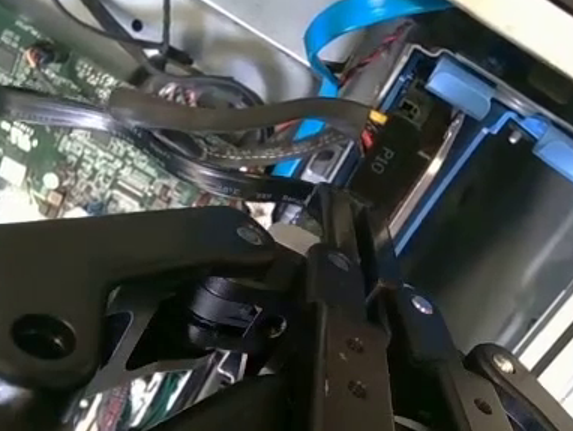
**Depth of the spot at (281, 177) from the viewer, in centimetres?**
Approximately 15.7 cm.

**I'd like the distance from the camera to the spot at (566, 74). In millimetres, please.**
Approximately 130 mm.

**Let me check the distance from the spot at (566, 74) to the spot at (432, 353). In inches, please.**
Approximately 2.8 in.

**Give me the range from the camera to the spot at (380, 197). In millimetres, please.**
Approximately 165 mm.

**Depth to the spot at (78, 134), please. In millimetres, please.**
Approximately 314 mm.

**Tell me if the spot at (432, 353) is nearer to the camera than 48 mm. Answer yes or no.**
No.

